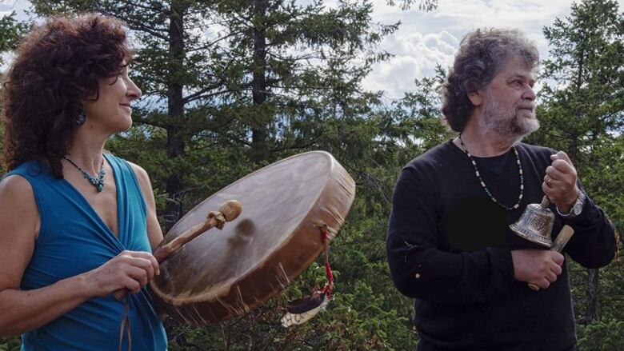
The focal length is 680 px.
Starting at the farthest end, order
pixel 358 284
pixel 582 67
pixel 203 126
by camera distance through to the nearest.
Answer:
pixel 582 67 > pixel 203 126 > pixel 358 284

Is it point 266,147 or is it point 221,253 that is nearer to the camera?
point 221,253

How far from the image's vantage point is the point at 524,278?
2213 mm

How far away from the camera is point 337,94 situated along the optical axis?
12508 millimetres

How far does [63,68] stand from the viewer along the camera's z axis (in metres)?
1.97

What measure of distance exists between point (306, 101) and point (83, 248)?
10634 millimetres

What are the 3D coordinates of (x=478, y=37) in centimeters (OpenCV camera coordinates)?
(66, -55, 270)

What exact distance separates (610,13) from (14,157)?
1618 centimetres

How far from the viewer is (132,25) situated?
37.8ft

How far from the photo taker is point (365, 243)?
1355 cm

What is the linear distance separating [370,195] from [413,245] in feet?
32.5

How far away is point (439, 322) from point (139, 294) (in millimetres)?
1010

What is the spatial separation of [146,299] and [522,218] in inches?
48.7

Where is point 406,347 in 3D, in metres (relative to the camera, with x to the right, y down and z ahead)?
(1.23, 2.25, 8.91)

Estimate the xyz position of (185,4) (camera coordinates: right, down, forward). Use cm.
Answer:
(-211, -284, 1132)

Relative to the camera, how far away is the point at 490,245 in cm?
235

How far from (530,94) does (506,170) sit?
12.4 inches

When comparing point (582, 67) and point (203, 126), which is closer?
point (203, 126)

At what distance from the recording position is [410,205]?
7.76 feet

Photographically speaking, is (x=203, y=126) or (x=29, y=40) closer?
(x=29, y=40)

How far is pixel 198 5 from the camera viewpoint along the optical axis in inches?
441

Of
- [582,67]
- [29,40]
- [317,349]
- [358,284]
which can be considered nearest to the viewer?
[29,40]

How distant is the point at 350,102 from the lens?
12.7m
